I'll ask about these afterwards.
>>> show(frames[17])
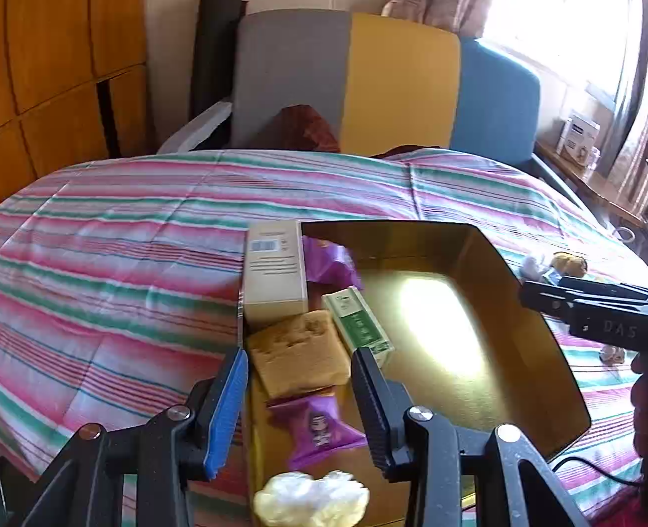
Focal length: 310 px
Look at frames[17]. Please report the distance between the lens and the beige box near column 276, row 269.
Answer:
Approximately 25.1 cm.
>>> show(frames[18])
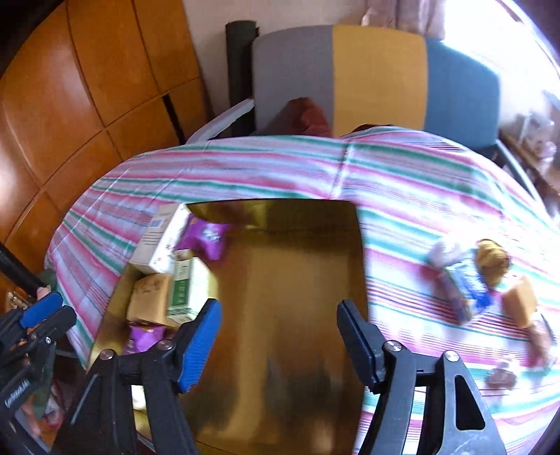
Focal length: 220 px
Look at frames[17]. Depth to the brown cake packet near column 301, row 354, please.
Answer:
Roughly 21.5 cm.
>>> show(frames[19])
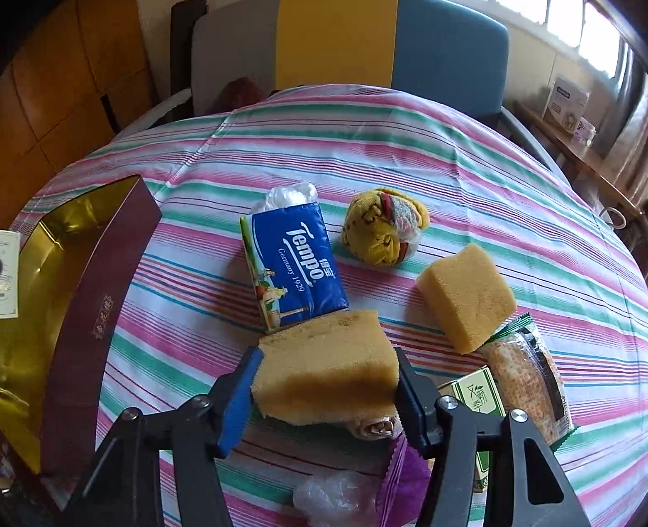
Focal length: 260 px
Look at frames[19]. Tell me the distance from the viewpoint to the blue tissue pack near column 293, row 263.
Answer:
That's 15.5 cm.
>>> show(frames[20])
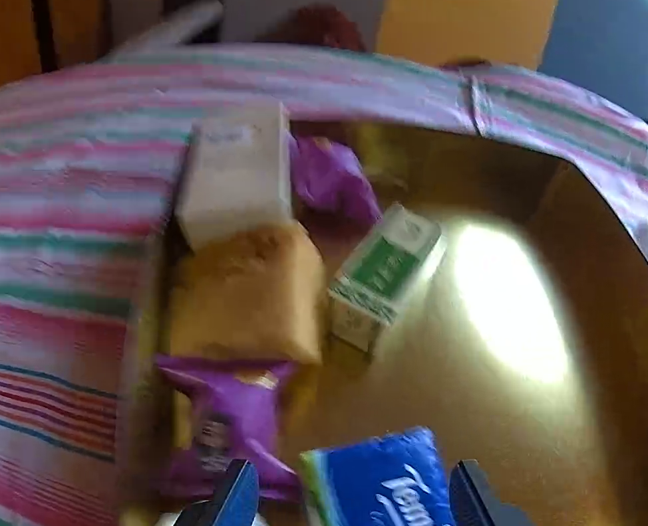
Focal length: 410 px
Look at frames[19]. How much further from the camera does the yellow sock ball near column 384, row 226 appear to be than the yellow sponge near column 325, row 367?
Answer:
Around 6.5 cm deeper.
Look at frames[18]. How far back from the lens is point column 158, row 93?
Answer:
Around 79.6 cm.
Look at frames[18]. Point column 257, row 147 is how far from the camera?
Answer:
I'd estimate 43.9 cm.
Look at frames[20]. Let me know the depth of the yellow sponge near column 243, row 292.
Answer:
16.6 cm or so.
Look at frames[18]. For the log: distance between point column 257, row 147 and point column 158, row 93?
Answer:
It's about 90.7 cm.
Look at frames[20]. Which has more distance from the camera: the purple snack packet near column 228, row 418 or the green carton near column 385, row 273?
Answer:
Farther: the green carton
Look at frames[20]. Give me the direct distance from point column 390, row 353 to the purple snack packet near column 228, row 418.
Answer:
Just about 9.6 cm.
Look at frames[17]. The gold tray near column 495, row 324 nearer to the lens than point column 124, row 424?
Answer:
Nope.
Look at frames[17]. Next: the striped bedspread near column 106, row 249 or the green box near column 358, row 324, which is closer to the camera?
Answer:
The closer one is the green box.
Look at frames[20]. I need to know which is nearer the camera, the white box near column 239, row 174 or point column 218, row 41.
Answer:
The white box near column 239, row 174, by the look of it.
